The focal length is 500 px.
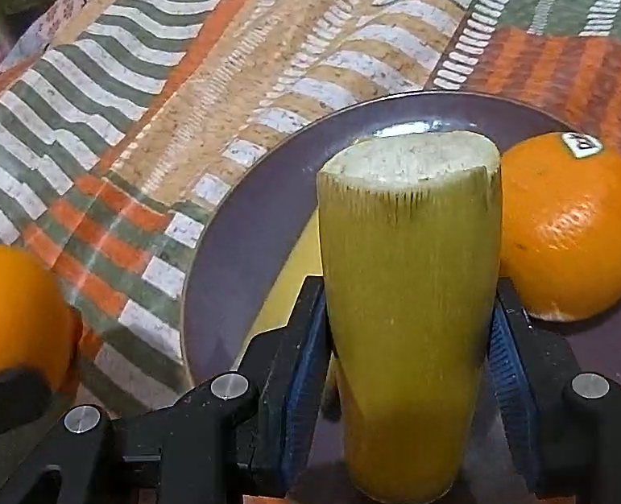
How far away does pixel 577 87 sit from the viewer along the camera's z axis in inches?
8.33

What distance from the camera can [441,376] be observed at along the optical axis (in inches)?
3.86

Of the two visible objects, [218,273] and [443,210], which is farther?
[218,273]

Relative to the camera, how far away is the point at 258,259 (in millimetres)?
214

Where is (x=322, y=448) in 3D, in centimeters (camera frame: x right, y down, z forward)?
(0.2, 7.0, 16.9)

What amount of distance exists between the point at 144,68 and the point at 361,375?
315 millimetres

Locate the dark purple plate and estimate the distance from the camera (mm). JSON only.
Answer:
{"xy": [233, 249], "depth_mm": 218}

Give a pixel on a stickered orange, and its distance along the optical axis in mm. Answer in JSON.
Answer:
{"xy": [572, 227], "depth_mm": 136}

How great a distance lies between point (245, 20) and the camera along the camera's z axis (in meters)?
0.310

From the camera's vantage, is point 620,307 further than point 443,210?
Yes

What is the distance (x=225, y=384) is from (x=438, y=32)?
237mm

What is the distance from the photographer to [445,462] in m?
0.119

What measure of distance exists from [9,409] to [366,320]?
0.105m

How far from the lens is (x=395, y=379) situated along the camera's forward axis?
9.9 cm

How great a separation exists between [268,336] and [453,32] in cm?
22.6

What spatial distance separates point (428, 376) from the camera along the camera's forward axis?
0.320ft

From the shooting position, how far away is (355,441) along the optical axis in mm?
120

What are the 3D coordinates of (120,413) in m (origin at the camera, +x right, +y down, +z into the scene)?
(-0.086, 0.073, 0.202)

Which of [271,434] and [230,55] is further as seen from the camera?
[230,55]
